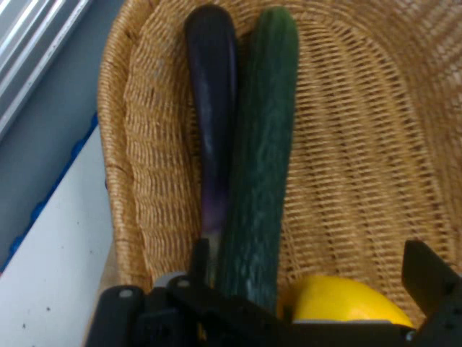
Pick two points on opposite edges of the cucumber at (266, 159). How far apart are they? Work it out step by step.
Real size ≈ 3.5 cm
Edge pixels: (233, 156), (289, 162)
Apparent size = √((289 − 233)² + (162 − 156)²) = 56 px
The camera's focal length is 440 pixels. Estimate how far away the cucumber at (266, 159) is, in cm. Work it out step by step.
Distance = focal length × real size / apparent size = 440 × 3.5 / 56 = 27.5 cm
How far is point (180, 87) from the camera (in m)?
0.34
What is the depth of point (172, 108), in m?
0.34
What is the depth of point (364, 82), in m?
0.33
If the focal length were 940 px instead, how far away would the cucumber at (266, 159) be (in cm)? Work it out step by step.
Distance = focal length × real size / apparent size = 940 × 3.5 / 56 = 58.8 cm
